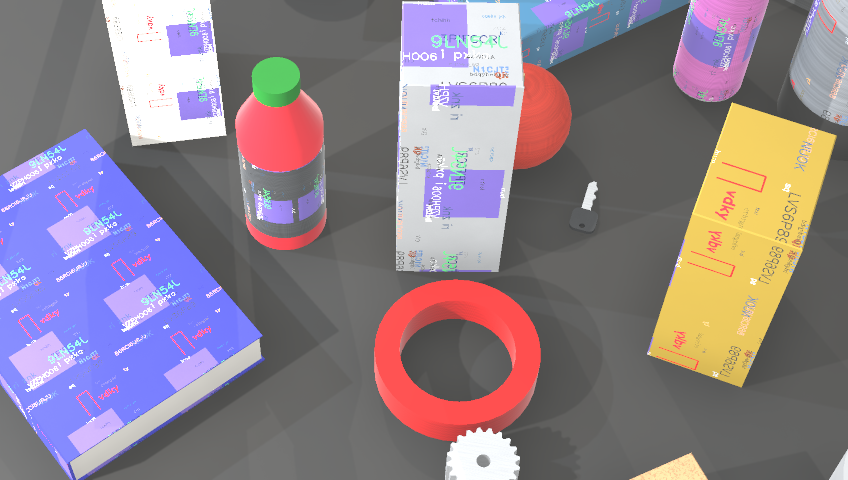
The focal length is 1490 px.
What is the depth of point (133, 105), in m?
1.046
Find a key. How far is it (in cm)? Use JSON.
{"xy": [585, 213], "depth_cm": 106.2}
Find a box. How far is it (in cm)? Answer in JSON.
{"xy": [456, 133], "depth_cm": 90.4}
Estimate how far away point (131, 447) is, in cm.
95.0
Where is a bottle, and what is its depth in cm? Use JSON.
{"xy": [281, 158], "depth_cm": 95.1}
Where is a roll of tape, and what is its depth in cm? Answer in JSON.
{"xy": [469, 308], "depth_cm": 99.9}
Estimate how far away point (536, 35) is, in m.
1.095
